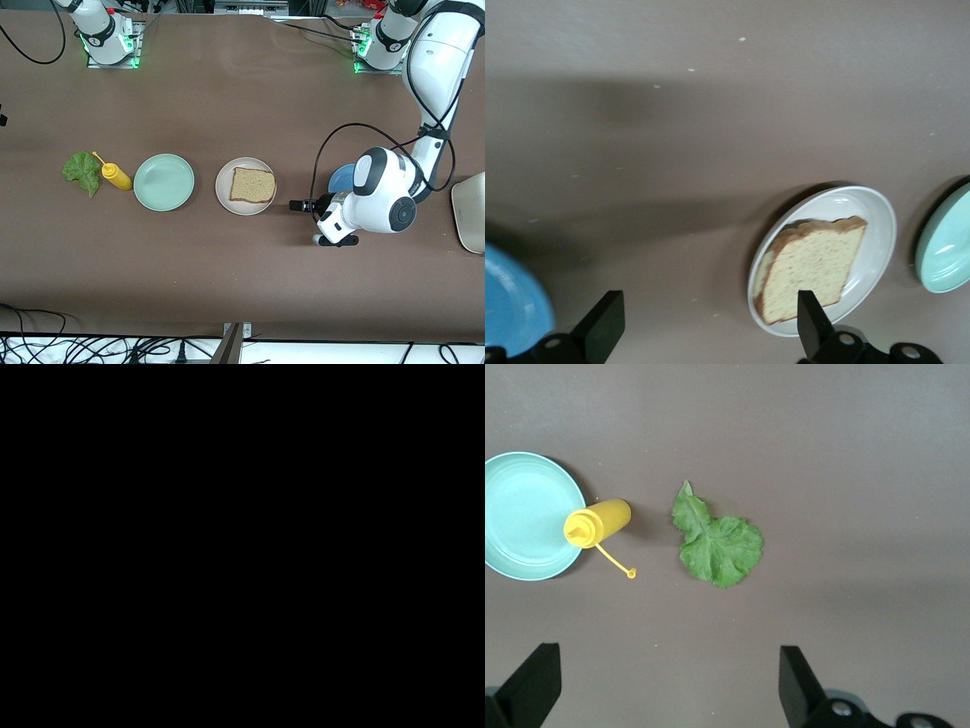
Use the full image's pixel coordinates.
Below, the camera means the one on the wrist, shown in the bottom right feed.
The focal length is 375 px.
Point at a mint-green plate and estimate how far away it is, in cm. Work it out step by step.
Location: (511, 517)
Endpoints: (516, 578), (527, 452)
Span in the image = sqrt((527 - 516)^2 + (578 - 452)^2) = 126 px
Real span: about 19.6 cm
Distance = focal length * real span / span in the image = 375 * 19.6 / 126 = 58.3 cm
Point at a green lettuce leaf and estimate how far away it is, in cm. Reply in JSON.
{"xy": [715, 540], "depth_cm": 56.2}
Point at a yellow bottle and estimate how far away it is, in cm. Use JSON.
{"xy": [598, 522], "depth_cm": 43.9}
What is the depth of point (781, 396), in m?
0.531
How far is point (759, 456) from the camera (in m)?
0.547
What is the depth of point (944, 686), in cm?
58.6
